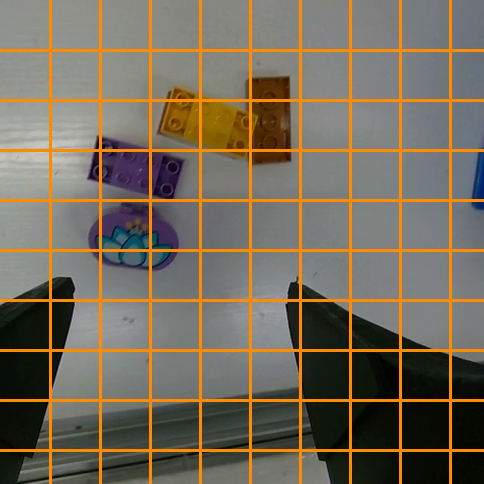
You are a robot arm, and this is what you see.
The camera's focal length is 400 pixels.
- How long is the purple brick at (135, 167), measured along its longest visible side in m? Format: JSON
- {"value_m": 0.061}
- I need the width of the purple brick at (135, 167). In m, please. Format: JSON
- {"value_m": 0.031}
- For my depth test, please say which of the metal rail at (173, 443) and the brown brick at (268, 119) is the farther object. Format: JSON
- {"value": "metal rail"}
